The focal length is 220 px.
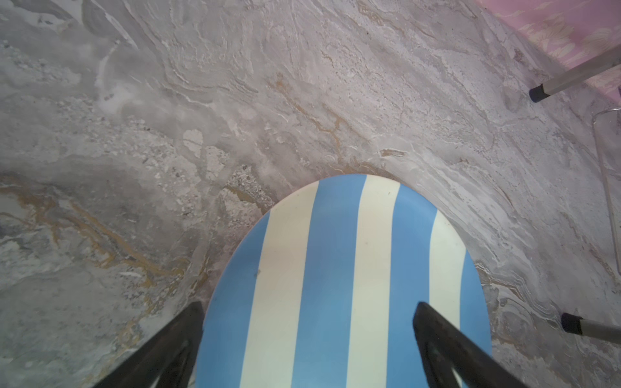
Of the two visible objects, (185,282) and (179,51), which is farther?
(179,51)

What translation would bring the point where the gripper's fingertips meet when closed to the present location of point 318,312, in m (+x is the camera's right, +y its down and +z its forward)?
(0.007, 0.021, 0.044)

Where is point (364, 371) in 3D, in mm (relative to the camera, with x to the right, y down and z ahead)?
(36, 109, 141)

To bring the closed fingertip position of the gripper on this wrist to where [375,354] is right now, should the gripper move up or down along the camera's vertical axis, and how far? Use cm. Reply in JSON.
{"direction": "down", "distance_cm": 5.1}

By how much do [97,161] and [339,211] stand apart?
144 millimetres

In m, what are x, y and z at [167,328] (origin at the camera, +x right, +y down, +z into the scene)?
(-0.048, 0.044, 0.074)

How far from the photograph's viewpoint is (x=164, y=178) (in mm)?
128

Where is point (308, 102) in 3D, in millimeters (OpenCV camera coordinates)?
(0, -62, 165)

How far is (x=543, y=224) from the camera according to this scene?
22.3 cm

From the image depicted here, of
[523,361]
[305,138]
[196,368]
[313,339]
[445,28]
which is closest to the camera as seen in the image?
[196,368]

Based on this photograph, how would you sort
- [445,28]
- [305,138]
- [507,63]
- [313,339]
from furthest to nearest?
[507,63] > [445,28] > [305,138] > [313,339]

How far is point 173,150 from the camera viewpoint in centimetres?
13.2

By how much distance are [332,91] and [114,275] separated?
0.582 feet

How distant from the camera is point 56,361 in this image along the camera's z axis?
102 millimetres

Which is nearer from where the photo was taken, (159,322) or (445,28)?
(159,322)

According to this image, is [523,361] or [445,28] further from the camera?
[445,28]

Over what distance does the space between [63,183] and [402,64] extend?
0.256m

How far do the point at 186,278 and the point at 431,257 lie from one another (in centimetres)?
17.2

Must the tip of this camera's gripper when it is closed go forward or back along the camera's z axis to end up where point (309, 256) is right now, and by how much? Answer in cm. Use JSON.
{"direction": "forward", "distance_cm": 4.7}

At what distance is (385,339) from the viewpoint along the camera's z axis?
0.149m

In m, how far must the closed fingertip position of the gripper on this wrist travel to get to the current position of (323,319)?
0.052

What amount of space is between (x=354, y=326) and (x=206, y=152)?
142 mm

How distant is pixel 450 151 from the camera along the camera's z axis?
0.661 ft

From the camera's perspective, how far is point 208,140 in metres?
0.139

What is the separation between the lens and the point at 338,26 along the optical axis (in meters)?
0.186

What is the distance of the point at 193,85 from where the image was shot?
5.59 inches

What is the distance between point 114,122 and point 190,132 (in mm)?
40
